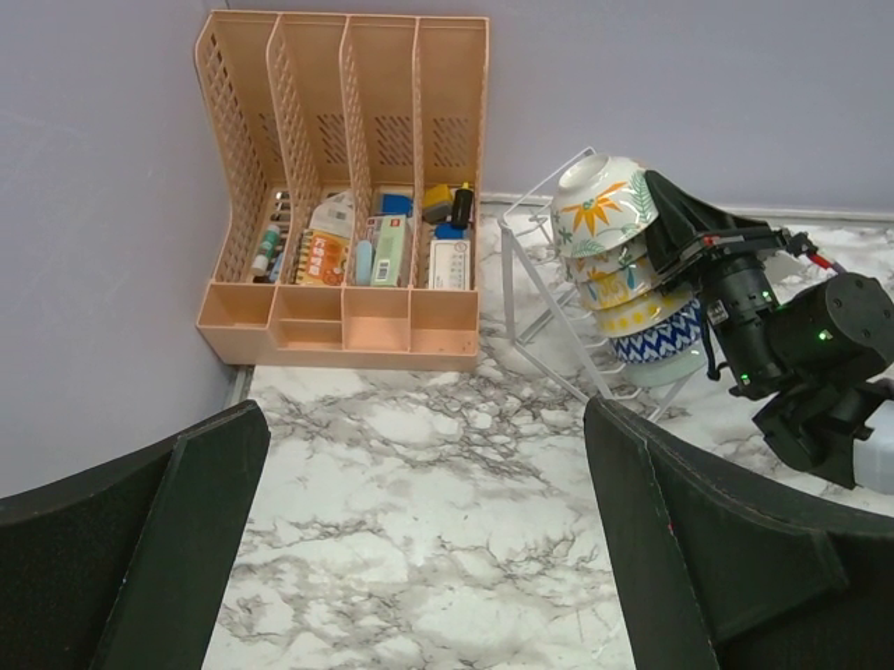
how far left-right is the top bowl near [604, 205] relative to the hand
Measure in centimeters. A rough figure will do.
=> About 14 centimeters to the right.
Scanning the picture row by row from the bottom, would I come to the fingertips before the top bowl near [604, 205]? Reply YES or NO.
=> YES.
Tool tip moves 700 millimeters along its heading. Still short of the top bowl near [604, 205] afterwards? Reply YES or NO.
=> NO.
